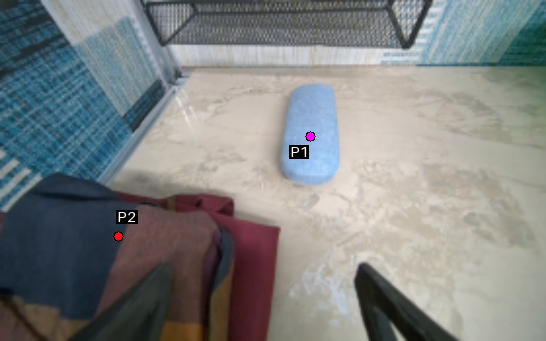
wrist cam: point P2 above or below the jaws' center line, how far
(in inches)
0.3 inches up
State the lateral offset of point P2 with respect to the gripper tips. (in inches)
3.0 inches to the left
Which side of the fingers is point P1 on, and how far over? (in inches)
2.2 inches to the right
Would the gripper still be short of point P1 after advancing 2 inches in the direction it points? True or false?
True
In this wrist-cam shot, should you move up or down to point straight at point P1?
Up
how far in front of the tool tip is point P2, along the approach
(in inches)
0.6 inches
